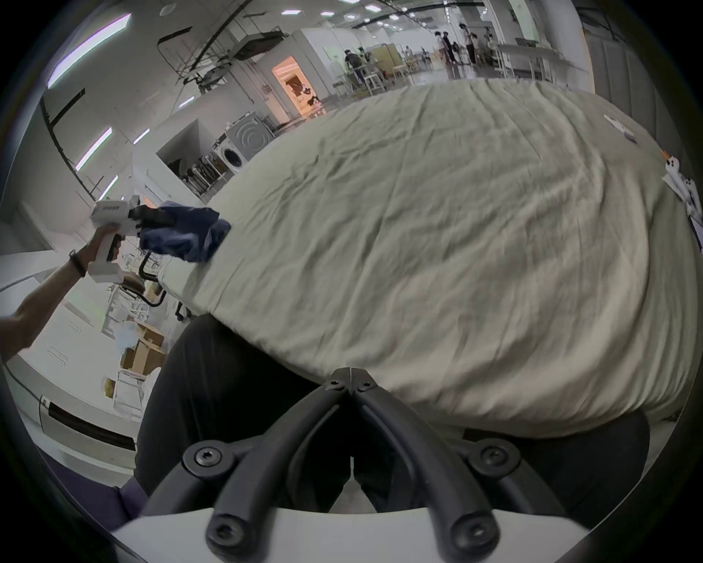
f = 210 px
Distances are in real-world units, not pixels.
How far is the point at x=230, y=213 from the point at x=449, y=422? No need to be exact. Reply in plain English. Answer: Straight-line distance, the point at x=230, y=213 to the point at x=449, y=422: 66 centimeters.
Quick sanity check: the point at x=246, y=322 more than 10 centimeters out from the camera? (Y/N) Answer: Y
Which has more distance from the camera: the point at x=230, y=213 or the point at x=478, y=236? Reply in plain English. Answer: Depth comparison of the point at x=478, y=236 and the point at x=230, y=213: the farther is the point at x=230, y=213.
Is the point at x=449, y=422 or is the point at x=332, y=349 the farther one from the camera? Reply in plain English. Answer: Of the pair the point at x=449, y=422 and the point at x=332, y=349, the one farther out is the point at x=332, y=349.
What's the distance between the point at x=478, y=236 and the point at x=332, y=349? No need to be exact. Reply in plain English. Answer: distance from the point at x=478, y=236 to the point at x=332, y=349 is roughly 16 centimeters
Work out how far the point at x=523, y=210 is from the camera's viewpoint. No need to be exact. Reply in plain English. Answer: The point at x=523, y=210 lies at roughly 15 centimeters from the camera.
